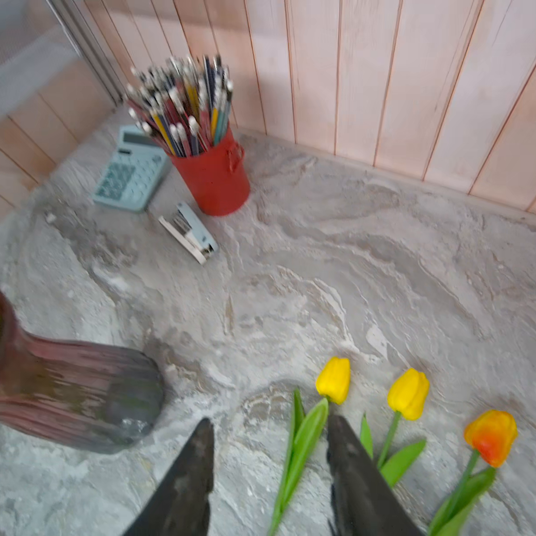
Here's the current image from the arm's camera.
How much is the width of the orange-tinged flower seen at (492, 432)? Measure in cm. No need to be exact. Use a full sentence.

Side to side, the width of the orange-tinged flower seen at (492, 432) is about 4 cm.

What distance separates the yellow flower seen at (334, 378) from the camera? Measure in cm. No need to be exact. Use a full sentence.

From the viewpoint of this photo, the yellow flower seen at (334, 378) is 31 cm away.

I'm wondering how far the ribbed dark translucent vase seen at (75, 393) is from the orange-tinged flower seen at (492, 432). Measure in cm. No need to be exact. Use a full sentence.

The vector from the orange-tinged flower seen at (492, 432) to the ribbed dark translucent vase seen at (75, 393) has a length of 36 cm.

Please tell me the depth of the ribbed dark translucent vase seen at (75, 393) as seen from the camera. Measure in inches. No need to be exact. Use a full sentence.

The ribbed dark translucent vase seen at (75, 393) sits 10 in from the camera.

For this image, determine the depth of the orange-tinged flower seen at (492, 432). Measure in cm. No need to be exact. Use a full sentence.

The camera is separated from the orange-tinged flower seen at (492, 432) by 26 cm.

